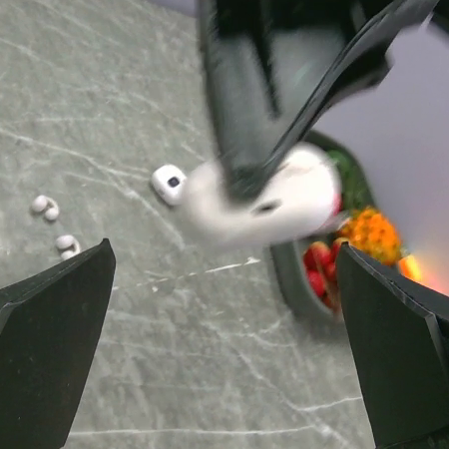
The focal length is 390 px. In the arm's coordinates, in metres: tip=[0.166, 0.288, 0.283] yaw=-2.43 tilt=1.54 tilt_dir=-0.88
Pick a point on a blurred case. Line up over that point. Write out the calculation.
Blurred case: pixel (262, 205)
Going straight down, the gripper lands at: (41, 388)
Error right in the picture: about 0.009 m
Error up in the picture: about 0.020 m
Picture right, in the arm's axes = (cos(yaw), sin(yaw)) = (cos(-2.43), sin(-2.43)) = (-0.757, -0.653)
Picture up, in the arm's axes = (-sin(yaw), cos(yaw)) = (0.653, -0.757)
Move = error right * picture right + error up * picture up = 0.009 * (-0.757, -0.653) + 0.020 * (0.653, -0.757) = (0.006, -0.021) m
Target = tip + move = (0.166, 0.288) + (0.006, -0.021) = (0.172, 0.267) m
Distance to move = sqrt(0.006^2 + (-0.021)^2) = 0.022 m
Already lined up (within 0.02 m)? 0.022 >= 0.02, so no
